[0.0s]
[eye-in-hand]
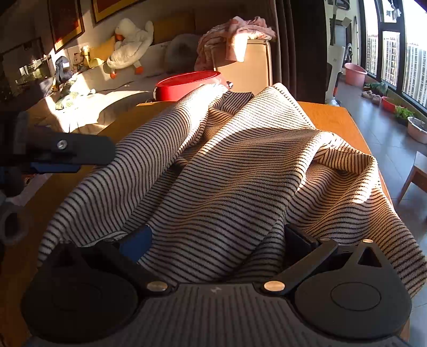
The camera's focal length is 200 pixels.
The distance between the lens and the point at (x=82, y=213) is 10.7 centimetres.
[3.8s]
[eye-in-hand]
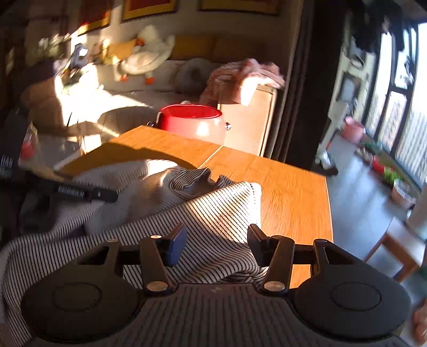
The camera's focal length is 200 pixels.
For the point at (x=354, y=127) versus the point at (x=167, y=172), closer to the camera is the point at (x=167, y=172).
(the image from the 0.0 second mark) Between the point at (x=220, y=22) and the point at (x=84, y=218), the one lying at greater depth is the point at (x=220, y=22).
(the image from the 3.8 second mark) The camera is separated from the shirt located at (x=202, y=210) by 23.4 centimetres.
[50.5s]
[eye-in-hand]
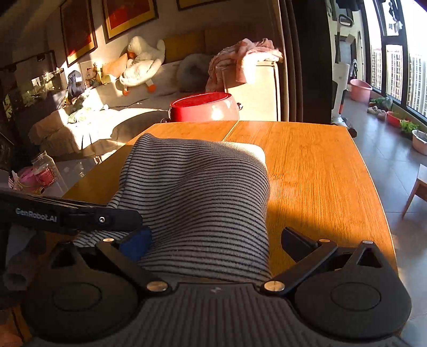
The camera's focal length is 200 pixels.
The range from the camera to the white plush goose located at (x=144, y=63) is 145.5 centimetres.
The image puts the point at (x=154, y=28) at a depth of 141.6 centimetres.
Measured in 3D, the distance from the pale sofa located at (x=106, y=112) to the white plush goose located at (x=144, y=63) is 54.1 centimetres.
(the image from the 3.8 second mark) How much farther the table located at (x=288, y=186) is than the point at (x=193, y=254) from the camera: 20.4 centimetres.
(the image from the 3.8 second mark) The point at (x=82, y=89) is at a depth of 144.7 centimetres.
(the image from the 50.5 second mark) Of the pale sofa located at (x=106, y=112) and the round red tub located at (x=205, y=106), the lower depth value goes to the round red tub.
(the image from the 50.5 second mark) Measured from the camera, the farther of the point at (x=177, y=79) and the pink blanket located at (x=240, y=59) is the point at (x=177, y=79).
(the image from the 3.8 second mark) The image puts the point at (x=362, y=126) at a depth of 258.0 centimetres.
